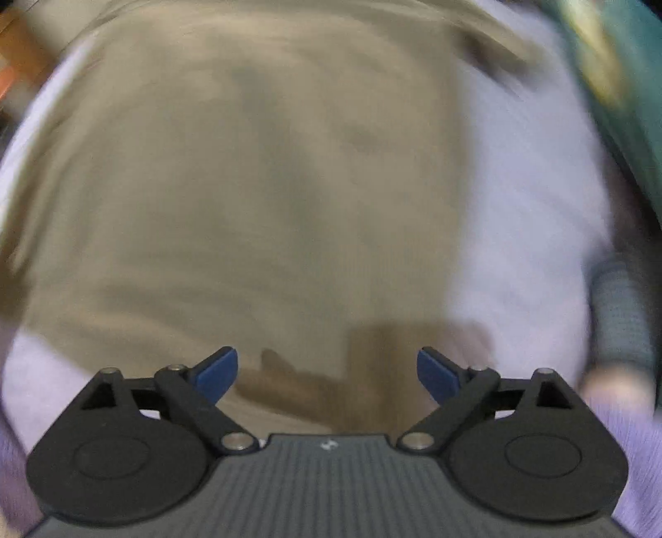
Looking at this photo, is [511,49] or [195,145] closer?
[195,145]

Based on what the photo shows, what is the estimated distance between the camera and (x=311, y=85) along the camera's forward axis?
0.233 metres

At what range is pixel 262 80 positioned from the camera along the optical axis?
23.3 cm

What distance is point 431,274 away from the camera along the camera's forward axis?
8.44 inches

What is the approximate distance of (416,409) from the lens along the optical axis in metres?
0.201

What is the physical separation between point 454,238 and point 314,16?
0.951 ft

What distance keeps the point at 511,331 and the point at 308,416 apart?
16.8 centimetres

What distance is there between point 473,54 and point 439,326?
0.304 metres

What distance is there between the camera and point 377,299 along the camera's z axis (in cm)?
21.1

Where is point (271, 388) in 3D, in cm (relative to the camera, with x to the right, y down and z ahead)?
(-4.0, 7.3, 19.7)

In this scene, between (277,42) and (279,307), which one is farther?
(277,42)

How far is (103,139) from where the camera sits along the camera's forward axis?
8.66 inches

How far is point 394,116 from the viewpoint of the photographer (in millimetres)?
231

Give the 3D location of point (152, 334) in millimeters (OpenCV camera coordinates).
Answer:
(-126, 39, 190)

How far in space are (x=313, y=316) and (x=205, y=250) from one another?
0.290 ft

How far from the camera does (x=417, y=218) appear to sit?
8.63 inches

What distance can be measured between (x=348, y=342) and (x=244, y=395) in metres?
0.081

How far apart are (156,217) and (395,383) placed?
21.3 centimetres

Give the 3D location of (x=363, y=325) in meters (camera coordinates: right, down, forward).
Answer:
(0.022, 0.031, 0.208)

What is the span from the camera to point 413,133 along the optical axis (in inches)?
9.04

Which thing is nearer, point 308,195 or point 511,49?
point 308,195
